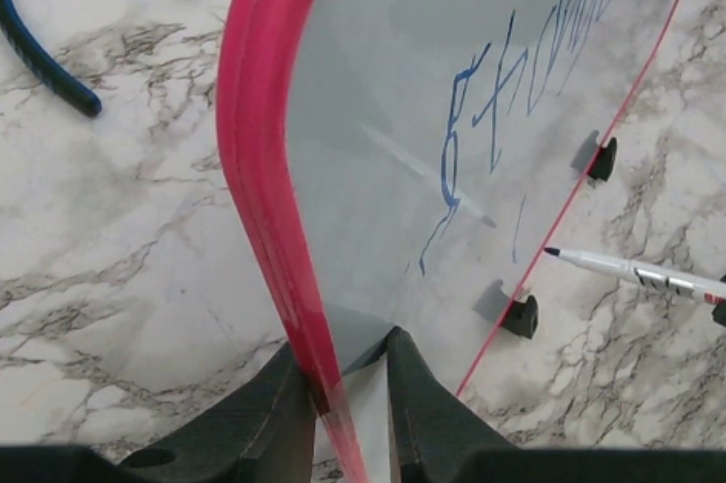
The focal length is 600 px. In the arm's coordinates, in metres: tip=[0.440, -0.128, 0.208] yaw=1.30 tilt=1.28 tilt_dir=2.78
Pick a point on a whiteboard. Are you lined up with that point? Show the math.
Whiteboard: at (482, 31)
Spot straight below the gripper: (351, 345)
Error right in the picture ≈ 0.008 m
Error up in the picture ≈ 0.042 m
Picture right, in the arm's axes = (cos(yaw), sin(yaw)) = (cos(1.30), sin(1.30)) = (0.267, 0.964)
Picture up, in the arm's axes = (-sin(yaw), cos(yaw)) = (-0.964, 0.267)
Move = error right × picture right + error up × picture up = 0.008 × (0.267, 0.964) + 0.042 × (-0.964, 0.267) = (-0.038, 0.019) m
New position = tip + move = (0.440, -0.128) + (-0.038, 0.019) = (0.402, -0.109) m
Length of the move = √((-0.038)² + 0.019²) = 0.042 m
Lined up (within 0.02 m)? 0.042 ≥ 0.02, so no
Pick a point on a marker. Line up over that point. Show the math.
Marker: at (656, 277)
Spot straight below the gripper: (351, 345)
Error right in the picture ≈ 0.142 m
Error up in the picture ≈ 0.053 m
Picture right, in the arm's axes = (cos(yaw), sin(yaw)) = (cos(1.30), sin(1.30)) = (0.267, 0.964)
Picture up, in the arm's axes = (-sin(yaw), cos(yaw)) = (-0.964, 0.267)
Move = error right × picture right + error up × picture up = 0.142 × (0.267, 0.964) + 0.053 × (-0.964, 0.267) = (-0.013, 0.151) m
New position = tip + move = (0.440, -0.128) + (-0.013, 0.151) = (0.427, 0.023) m
Length of the move = √((-0.013)² + 0.151²) = 0.152 m
Already lined up (within 0.02 m)? 0.152 ≥ 0.02, so no
